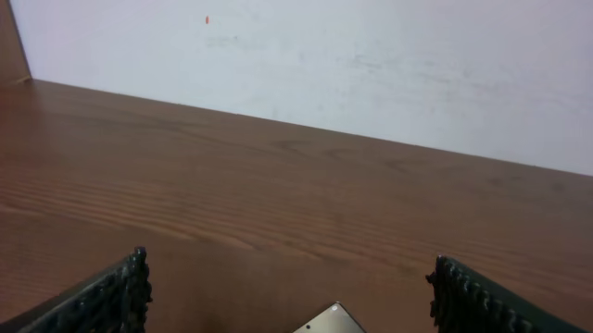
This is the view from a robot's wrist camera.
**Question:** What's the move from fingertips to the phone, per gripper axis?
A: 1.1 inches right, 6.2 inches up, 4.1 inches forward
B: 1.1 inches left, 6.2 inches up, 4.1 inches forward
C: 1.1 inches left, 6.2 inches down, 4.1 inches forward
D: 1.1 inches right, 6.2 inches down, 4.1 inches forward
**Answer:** D

